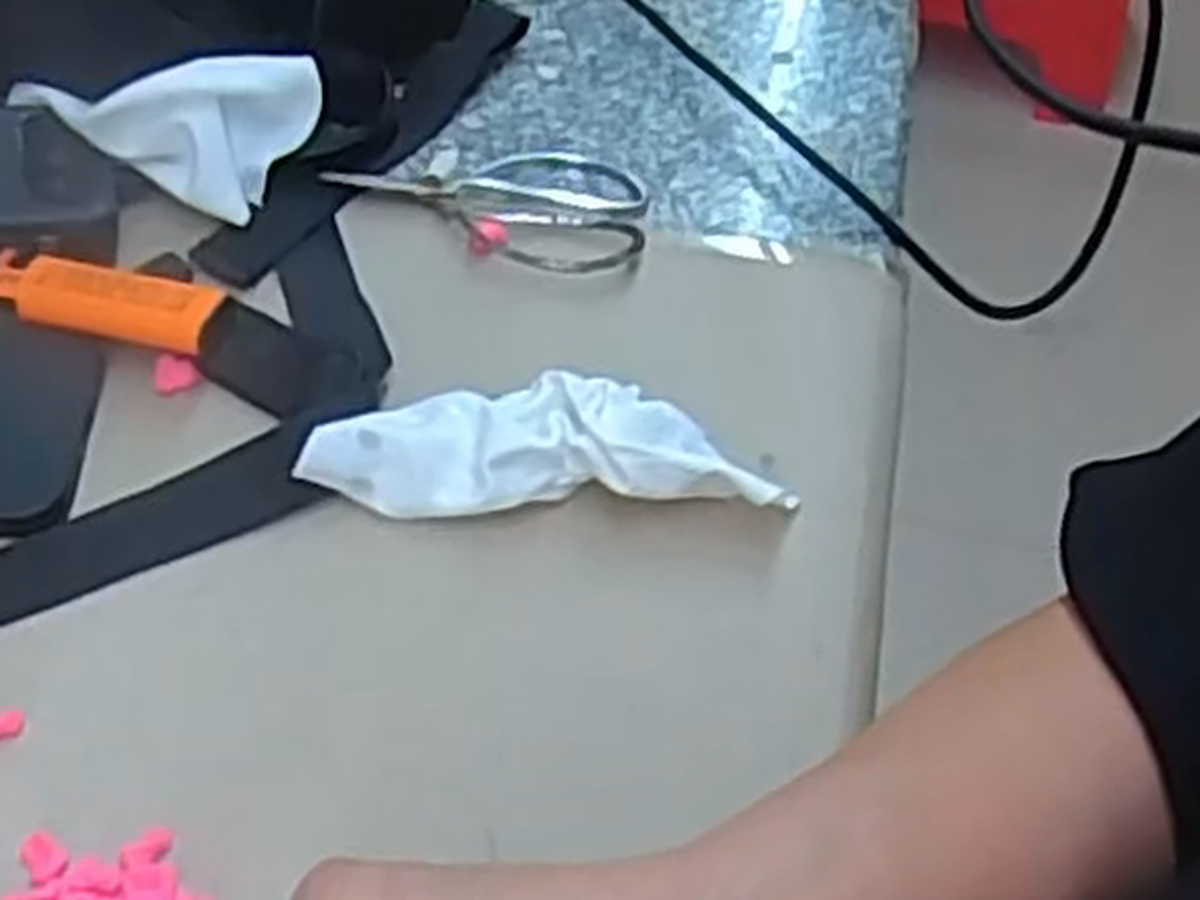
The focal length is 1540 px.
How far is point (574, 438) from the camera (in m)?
0.44
